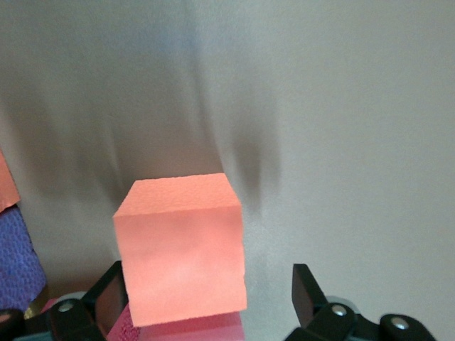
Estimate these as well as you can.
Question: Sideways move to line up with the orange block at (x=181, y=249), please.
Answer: left 1.0 cm

